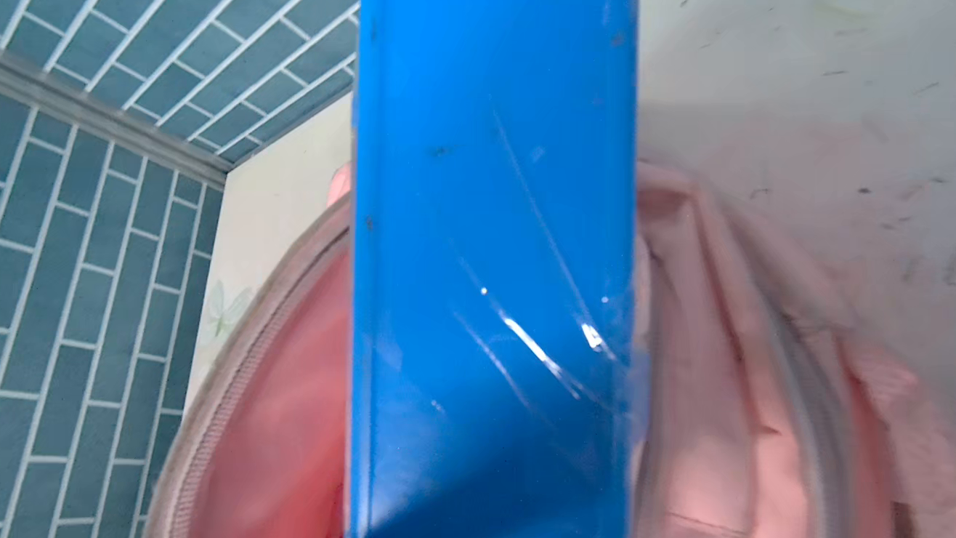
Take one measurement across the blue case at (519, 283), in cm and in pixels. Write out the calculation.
Physical size: about 4.7 cm
Edges: (353, 280), (630, 286)
Size in pixels = sqrt((630 - 353)^2 + (286 - 280)^2) = 277 px
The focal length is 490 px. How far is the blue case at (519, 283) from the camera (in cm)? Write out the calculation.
Depth = focal length * physical size / size in pixels = 490 * 4.7 / 277 = 8.3 cm
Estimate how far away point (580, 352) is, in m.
0.081
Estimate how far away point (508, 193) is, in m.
0.084
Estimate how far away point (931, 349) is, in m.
0.212
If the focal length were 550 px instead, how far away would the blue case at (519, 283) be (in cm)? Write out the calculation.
Depth = focal length * physical size / size in pixels = 550 * 4.7 / 277 = 9.3 cm
